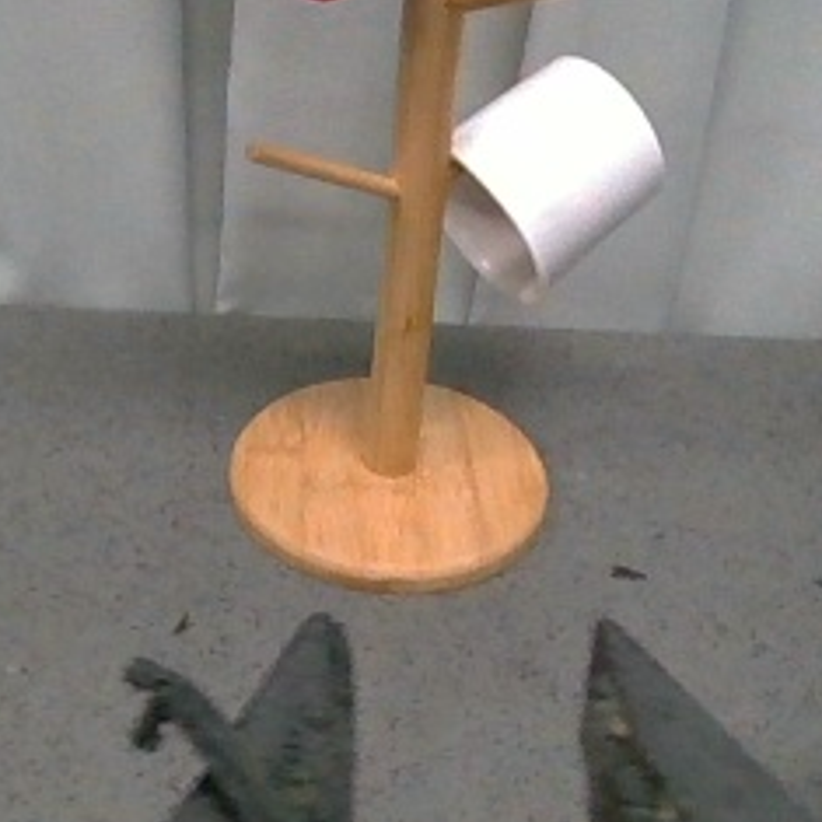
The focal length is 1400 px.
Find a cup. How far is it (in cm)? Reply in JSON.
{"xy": [557, 159], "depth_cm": 49.8}
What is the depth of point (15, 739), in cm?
46.0
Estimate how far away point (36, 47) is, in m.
0.623
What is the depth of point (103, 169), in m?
0.657
